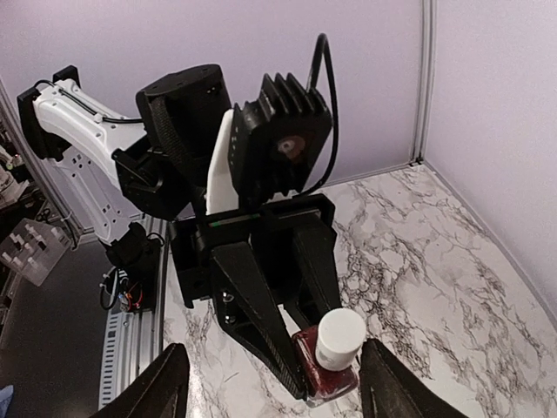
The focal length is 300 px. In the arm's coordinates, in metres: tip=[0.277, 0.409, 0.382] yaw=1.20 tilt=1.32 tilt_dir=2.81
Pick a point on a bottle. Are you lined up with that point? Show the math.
Bottle: at (327, 347)
Spot straight below the gripper: (283, 384)
Gap right in the picture ≈ 0.018 m
Gap up in the picture ≈ 0.001 m
Picture right, in the arm's axes = (cos(yaw), sin(yaw)) = (cos(1.20), sin(1.20)) = (0.362, 0.932)
Picture up, in the arm's axes = (-sin(yaw), cos(yaw)) = (-0.932, 0.362)
Move = gap right × picture right + gap up × picture up = 0.018 × (0.362, 0.932) + 0.001 × (-0.932, 0.362) = (0.006, 0.017) m
New position = tip + move = (0.277, 0.409) + (0.006, 0.017) = (0.283, 0.426) m
Length of the move = √(0.006² + 0.017²) = 0.018 m
Lined up (within 0.02 m)? 0.018 < 0.02, so yes
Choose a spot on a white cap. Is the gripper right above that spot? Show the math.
White cap: at (341, 331)
Spot straight below the gripper: (283, 384)
Gap right in the picture ≈ 0.023 m
Gap up in the picture ≈ 0.005 m
Picture right, in the arm's axes = (cos(yaw), sin(yaw)) = (cos(1.20), sin(1.20)) = (0.362, 0.932)
Picture up, in the arm's axes = (-sin(yaw), cos(yaw)) = (-0.932, 0.362)
Move = gap right × picture right + gap up × picture up = 0.023 × (0.362, 0.932) + 0.005 × (-0.932, 0.362) = (0.004, 0.023) m
New position = tip + move = (0.277, 0.409) + (0.004, 0.023) = (0.281, 0.432) m
Length of the move = √(0.004² + 0.023²) = 0.023 m
Lined up (within 0.02 m)? 0.023 ≥ 0.02, so no
